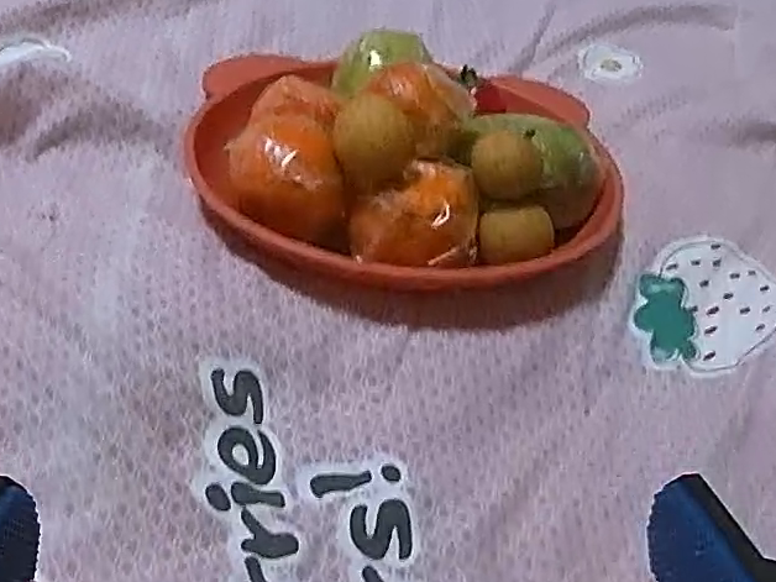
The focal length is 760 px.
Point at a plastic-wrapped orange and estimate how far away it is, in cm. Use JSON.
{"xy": [418, 224], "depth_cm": 23.1}
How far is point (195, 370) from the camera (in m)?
0.210
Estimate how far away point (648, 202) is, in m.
0.281
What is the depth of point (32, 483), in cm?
17.9
